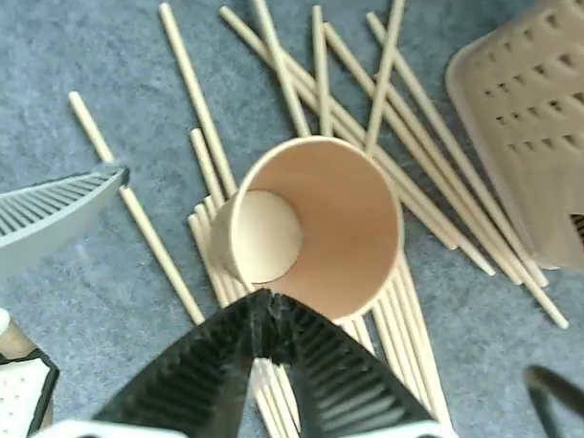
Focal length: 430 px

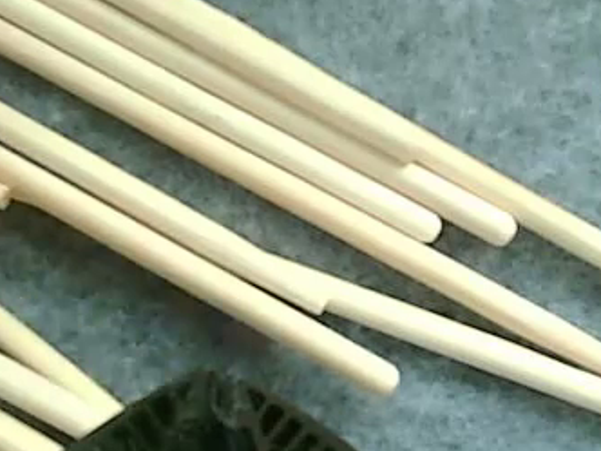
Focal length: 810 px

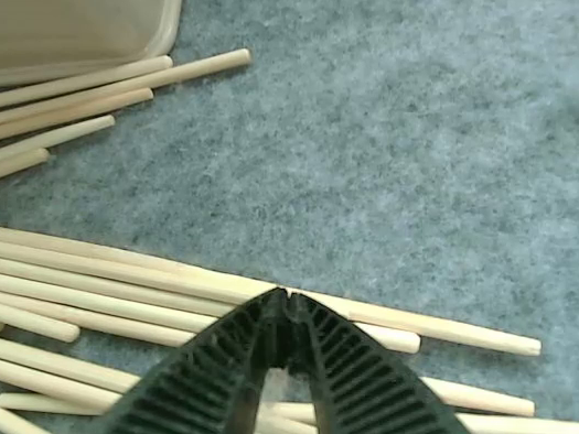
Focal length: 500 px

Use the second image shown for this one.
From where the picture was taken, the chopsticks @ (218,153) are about 5.4 inches away.
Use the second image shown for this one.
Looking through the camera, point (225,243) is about 5.2 inches away.
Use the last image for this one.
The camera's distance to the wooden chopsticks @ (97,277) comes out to 6.7 inches.
